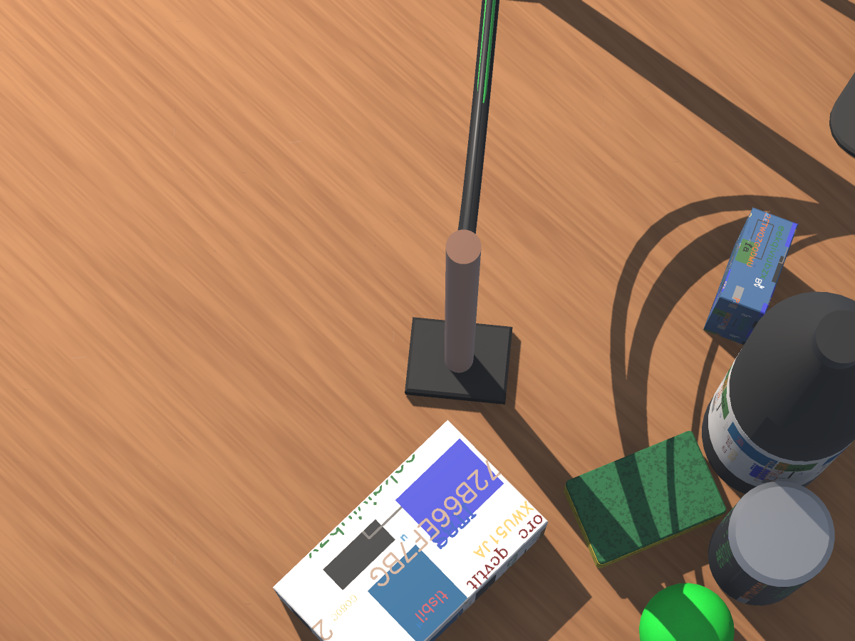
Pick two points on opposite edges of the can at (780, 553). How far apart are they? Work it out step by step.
Real size ≈ 6.3 cm
Opposite edges: (734, 507), (807, 580)
Apparent size = √((807 − 734)² + (580 − 507)²) = 103 px
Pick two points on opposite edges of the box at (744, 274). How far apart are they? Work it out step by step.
Real size ≈ 3.4 cm
Opposite edges: (726, 267), (775, 286)
Apparent size = √((775 − 726)² + (286 − 267)²) = 53 px
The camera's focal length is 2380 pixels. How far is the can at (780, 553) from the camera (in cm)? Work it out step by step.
Depth = focal length × real size / apparent size = 2380 × 6.3 / 103 = 145.6 cm
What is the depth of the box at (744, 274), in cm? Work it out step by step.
Depth = focal length × real size / apparent size = 2380 × 3.4 / 53 = 152.7 cm
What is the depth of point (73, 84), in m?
1.666
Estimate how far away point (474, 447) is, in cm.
154.6
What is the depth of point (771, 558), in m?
1.469
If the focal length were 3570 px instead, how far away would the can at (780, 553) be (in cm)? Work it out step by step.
Depth = focal length × real size / apparent size = 3570 × 6.3 / 103 = 218.4 cm
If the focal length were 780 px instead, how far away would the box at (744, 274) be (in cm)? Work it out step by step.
Depth = focal length × real size / apparent size = 780 × 3.4 / 53 = 50.0 cm
